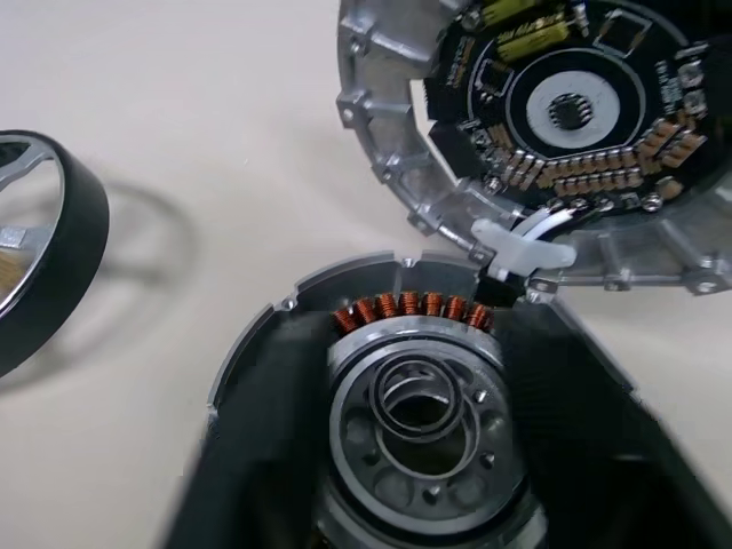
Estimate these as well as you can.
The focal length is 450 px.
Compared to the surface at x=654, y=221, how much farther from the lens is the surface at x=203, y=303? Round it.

about 6 cm

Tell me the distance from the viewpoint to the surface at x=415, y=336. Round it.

about 11 cm

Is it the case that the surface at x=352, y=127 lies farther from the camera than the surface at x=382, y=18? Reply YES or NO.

YES

